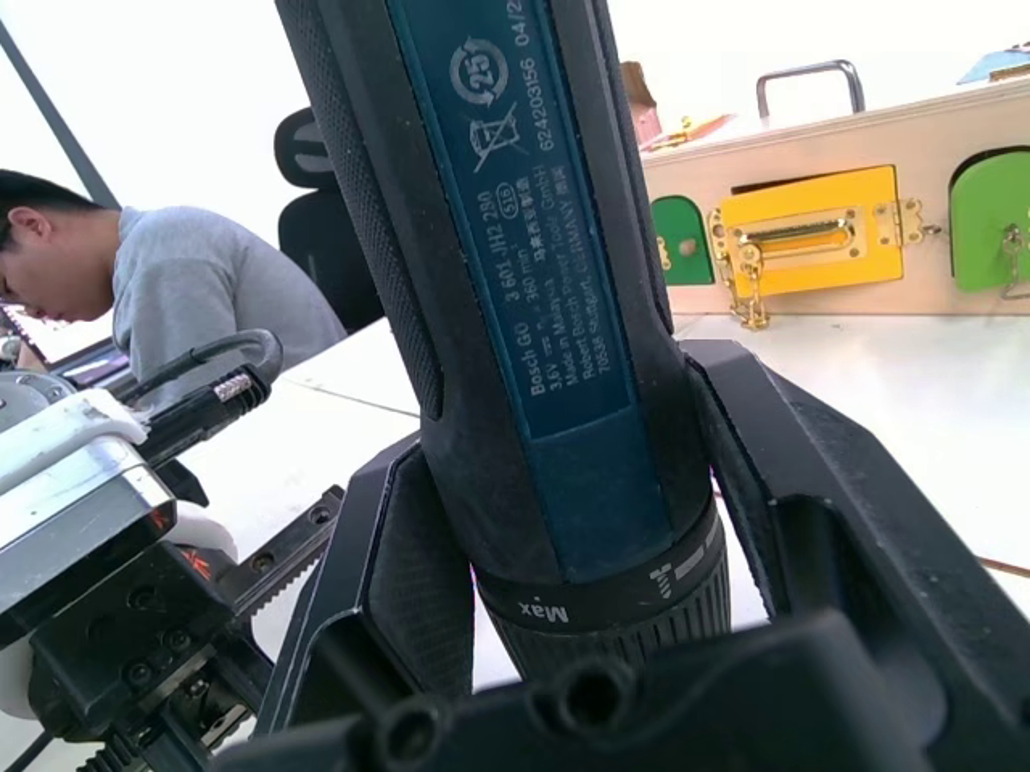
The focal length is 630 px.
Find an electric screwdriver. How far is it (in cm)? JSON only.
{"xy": [477, 135], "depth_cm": 6.0}
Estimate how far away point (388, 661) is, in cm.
6.2
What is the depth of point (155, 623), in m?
0.123
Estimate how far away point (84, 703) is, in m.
0.116
